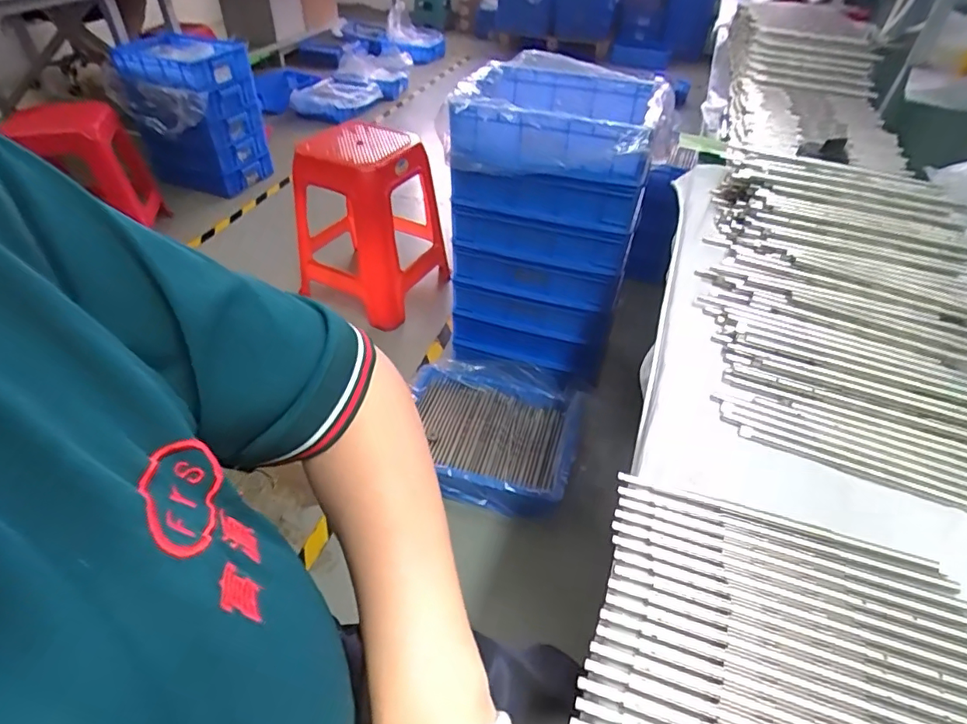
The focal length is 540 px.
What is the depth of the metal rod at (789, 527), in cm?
36.1
